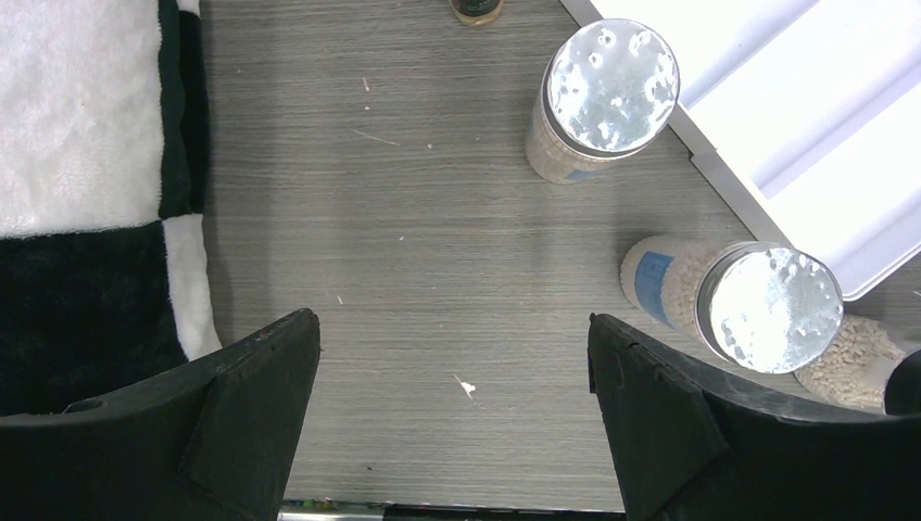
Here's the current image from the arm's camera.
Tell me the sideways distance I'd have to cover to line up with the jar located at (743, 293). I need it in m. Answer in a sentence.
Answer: The lateral move that lines the hand up with the jar located at (743, 293) is 0.125m to the right.
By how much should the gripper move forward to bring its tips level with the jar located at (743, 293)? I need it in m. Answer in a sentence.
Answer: Moving straight along its axis, the tool tip reaches the level of the jar located at (743, 293) after 0.037m.
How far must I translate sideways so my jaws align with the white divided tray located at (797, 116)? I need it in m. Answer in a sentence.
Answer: The side offset from the fingertips to the white divided tray works out to 0.241m to the right.
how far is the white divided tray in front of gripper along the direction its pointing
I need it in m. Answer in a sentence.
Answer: The forward distance from the fingertips along the tool axis to the white divided tray is 0.208m.
